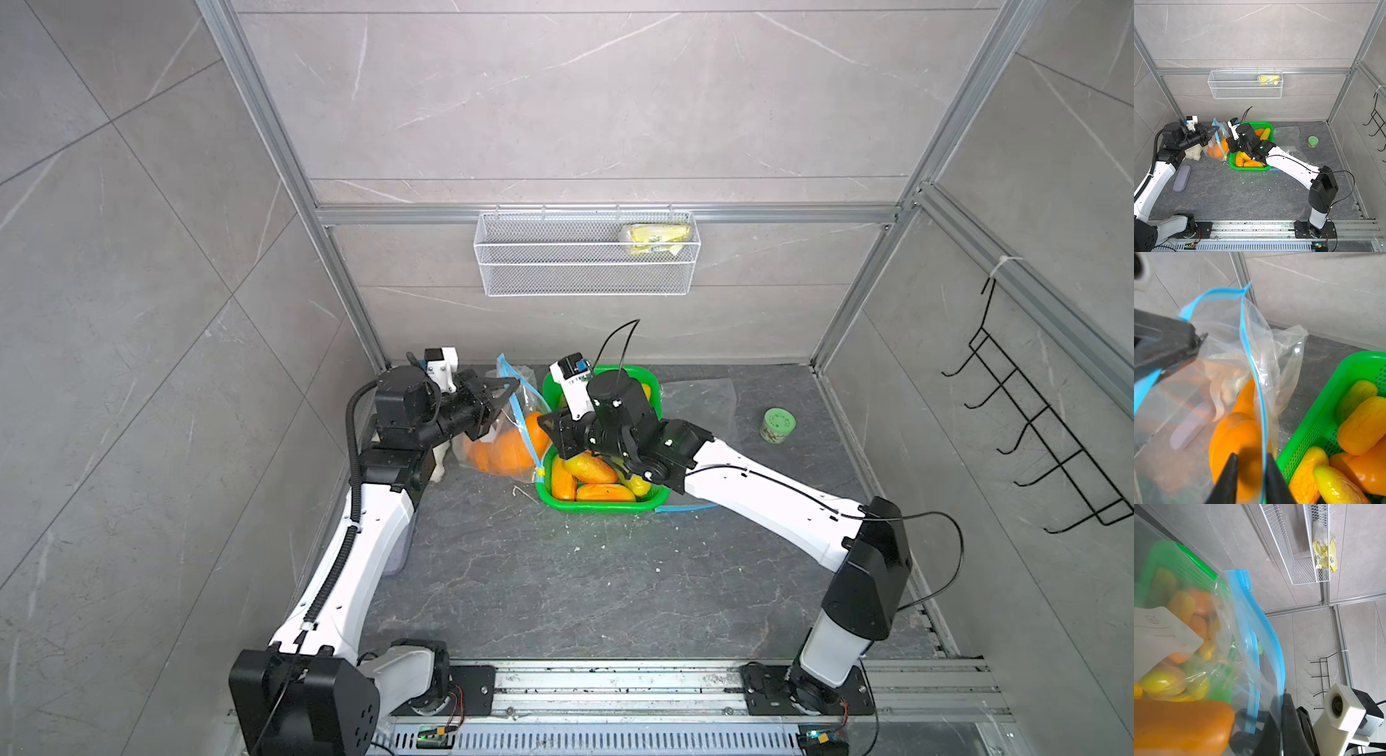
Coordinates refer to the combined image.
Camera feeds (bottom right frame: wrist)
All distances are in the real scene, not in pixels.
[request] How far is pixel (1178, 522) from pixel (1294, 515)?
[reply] around 33.3 cm
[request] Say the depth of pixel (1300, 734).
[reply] around 6.3 cm
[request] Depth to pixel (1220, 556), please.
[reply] around 54.9 cm
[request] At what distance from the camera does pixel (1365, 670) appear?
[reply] around 68.5 cm
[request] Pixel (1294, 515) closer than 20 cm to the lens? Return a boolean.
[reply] false
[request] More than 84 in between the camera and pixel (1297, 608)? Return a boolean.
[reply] false
